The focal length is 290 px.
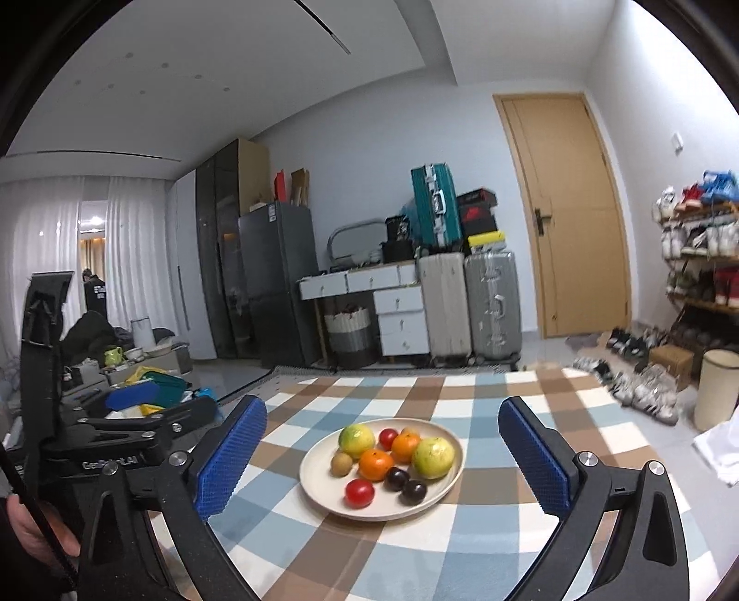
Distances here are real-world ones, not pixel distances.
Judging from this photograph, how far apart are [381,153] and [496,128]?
1130 mm

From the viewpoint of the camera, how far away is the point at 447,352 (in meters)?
2.02

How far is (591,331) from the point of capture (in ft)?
6.91

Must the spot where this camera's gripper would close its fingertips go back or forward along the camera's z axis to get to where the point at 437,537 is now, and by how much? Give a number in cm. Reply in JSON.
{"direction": "forward", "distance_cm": 7.6}

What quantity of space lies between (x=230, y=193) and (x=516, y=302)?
2970 mm

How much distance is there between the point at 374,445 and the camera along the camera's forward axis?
1.152ft

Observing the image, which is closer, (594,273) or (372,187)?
(594,273)

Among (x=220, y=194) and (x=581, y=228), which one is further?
(x=220, y=194)

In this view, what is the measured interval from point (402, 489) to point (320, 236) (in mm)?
2798

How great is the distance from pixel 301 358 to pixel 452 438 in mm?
2301

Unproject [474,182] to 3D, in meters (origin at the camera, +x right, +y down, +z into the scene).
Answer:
(0.805, -1.217, 2.204)

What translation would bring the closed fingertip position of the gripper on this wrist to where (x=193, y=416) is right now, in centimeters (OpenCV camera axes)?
(-11.8, 2.3, 1.0)

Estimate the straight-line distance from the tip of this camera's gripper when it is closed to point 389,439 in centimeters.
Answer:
26.2

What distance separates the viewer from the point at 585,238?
197.8 centimetres

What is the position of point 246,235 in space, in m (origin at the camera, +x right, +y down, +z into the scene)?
(-1.322, -0.828, 2.443)

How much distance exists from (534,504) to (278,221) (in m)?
2.55

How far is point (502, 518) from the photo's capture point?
0.21m

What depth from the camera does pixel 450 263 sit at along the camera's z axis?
1887 millimetres

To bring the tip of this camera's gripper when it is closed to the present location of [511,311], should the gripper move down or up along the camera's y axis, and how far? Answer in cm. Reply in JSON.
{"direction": "up", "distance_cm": 9.6}

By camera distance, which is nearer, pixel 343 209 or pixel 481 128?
pixel 481 128

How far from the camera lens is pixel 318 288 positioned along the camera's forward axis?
7.425 ft

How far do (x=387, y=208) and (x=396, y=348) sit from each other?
130.1cm

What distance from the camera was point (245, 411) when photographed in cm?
9.0

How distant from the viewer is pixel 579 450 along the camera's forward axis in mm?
269

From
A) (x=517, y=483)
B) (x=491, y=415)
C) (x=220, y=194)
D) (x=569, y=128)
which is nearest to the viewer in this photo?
(x=517, y=483)

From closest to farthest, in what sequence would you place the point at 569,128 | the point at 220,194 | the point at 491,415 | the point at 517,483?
the point at 517,483 < the point at 491,415 < the point at 569,128 < the point at 220,194

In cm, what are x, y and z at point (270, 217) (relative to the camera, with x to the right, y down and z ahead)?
(-101.2, -92.8, 228.8)
